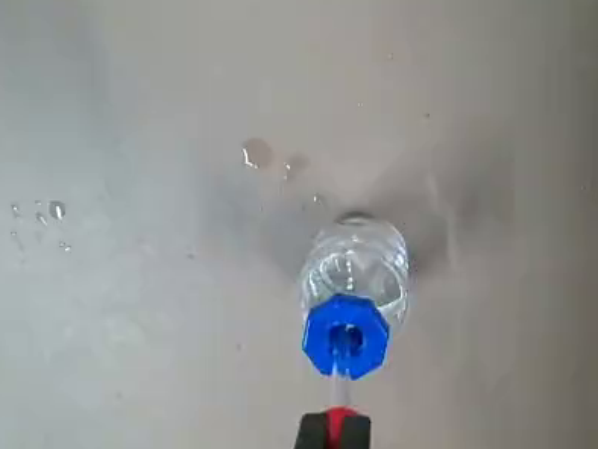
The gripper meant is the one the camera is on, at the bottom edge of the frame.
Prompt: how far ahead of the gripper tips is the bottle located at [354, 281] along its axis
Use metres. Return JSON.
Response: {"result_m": 0.11}

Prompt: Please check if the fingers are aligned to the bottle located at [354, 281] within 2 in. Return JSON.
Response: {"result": true}

